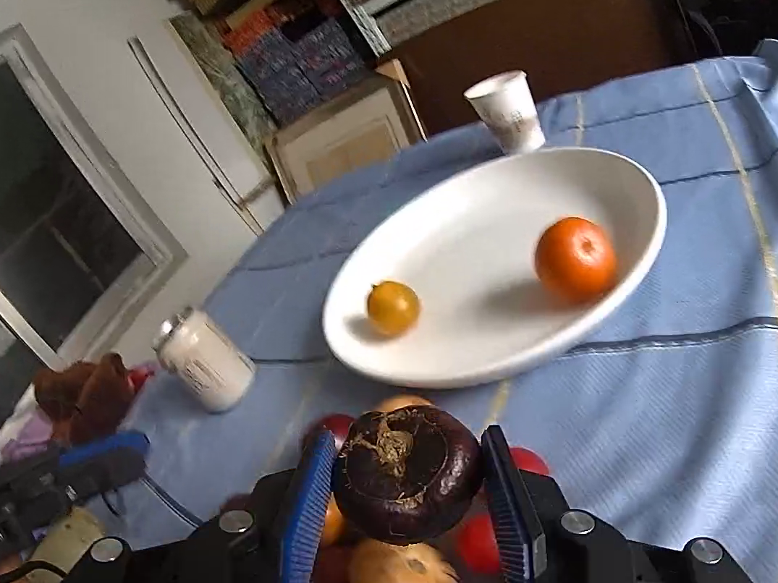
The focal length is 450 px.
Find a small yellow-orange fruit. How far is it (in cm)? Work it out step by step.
Location: (392, 307)
Opposite edges: (393, 281), (393, 338)
Span in pixels = 338 - 281 = 57 px
Physical span ≈ 4.0 cm
Depth = focal length * physical span / span in pixels = 450 * 4.0 / 57 = 31.6 cm
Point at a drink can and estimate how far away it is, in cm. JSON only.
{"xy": [204, 361], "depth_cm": 35.6}
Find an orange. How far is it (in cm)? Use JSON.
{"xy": [574, 260], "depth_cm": 22.4}
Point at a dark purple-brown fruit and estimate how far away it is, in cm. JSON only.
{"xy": [407, 480], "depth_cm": 11.4}
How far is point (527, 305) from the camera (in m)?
0.275
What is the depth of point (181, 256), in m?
1.417
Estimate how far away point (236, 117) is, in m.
1.537
